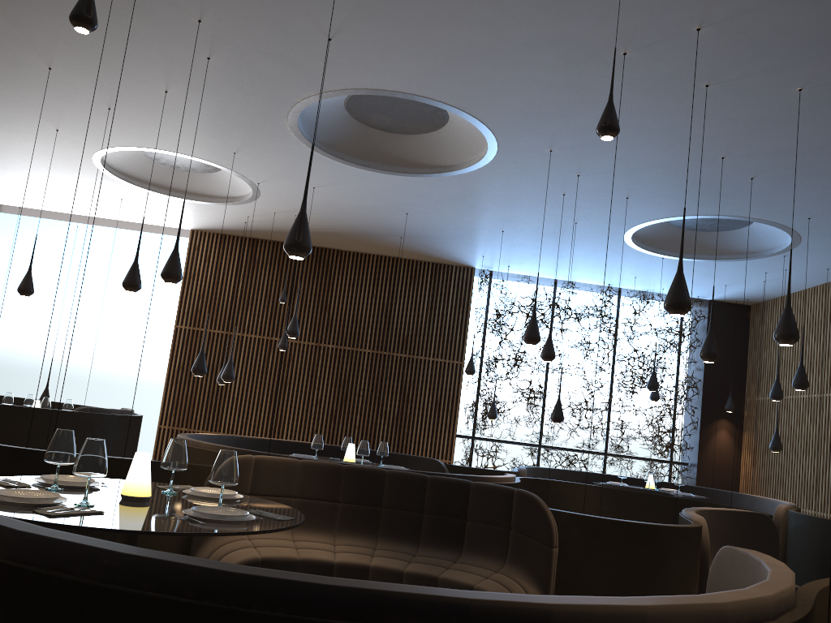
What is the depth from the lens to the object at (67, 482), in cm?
379.6
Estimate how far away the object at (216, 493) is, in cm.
403.0
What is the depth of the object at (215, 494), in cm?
402.9
